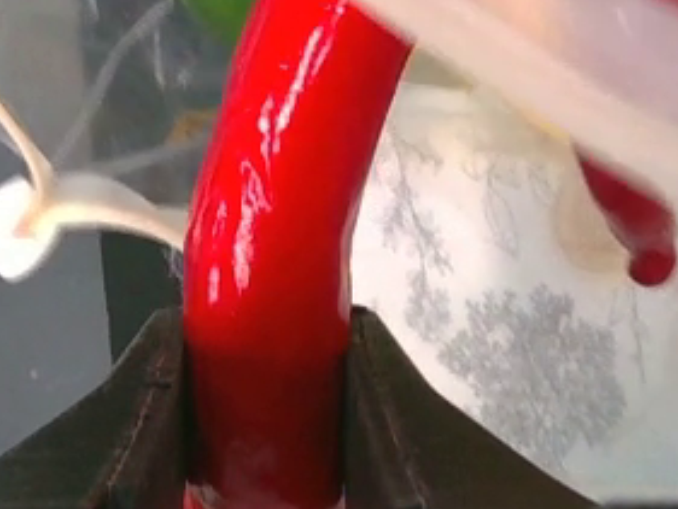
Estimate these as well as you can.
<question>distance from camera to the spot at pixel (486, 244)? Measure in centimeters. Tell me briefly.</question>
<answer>Seen from the camera, the spot at pixel (486, 244) lies at a depth of 28.4 cm.</answer>
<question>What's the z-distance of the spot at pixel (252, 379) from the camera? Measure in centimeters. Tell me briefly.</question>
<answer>From where the picture was taken, the spot at pixel (252, 379) is about 12.1 cm away.</answer>
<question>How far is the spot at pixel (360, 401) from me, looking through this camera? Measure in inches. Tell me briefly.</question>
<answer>From the viewpoint of this photo, the spot at pixel (360, 401) is 4.2 in away.</answer>
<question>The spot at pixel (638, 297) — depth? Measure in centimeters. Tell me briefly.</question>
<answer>The distance from the camera to the spot at pixel (638, 297) is 25.4 cm.</answer>
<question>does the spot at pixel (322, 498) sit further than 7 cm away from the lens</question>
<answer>Yep.</answer>
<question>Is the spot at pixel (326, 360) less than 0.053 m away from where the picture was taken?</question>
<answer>Nope.</answer>
